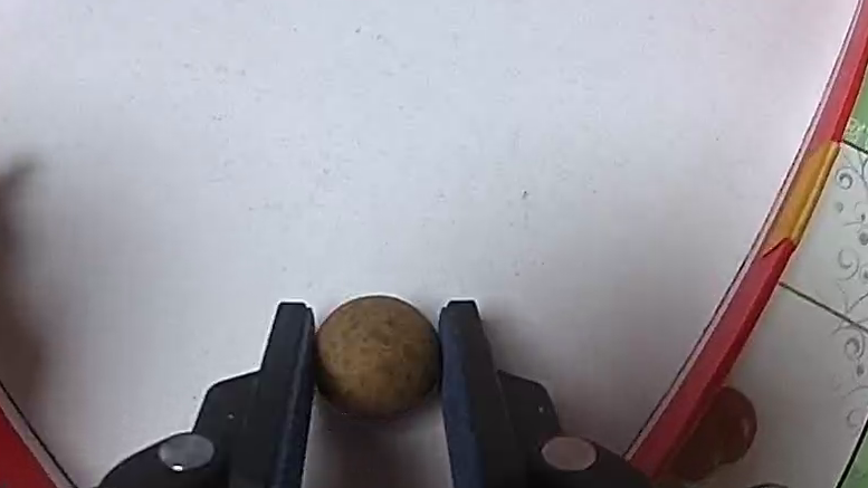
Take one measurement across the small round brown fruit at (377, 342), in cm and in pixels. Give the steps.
Real size ≈ 2.1 cm
Opposite edges: (374, 295), (383, 417)
Apparent size = sqrt((383 - 374)^2 + (417 - 295)^2) = 122 px
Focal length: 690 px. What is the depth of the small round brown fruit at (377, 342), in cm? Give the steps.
Depth = focal length * real size / apparent size = 690 * 2.1 / 122 = 11.9 cm
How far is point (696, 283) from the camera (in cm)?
12.4
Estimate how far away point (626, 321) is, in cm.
12.3
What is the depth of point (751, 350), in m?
0.12
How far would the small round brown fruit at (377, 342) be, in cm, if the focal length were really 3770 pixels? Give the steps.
Depth = focal length * real size / apparent size = 3770 * 2.1 / 122 = 64.9 cm
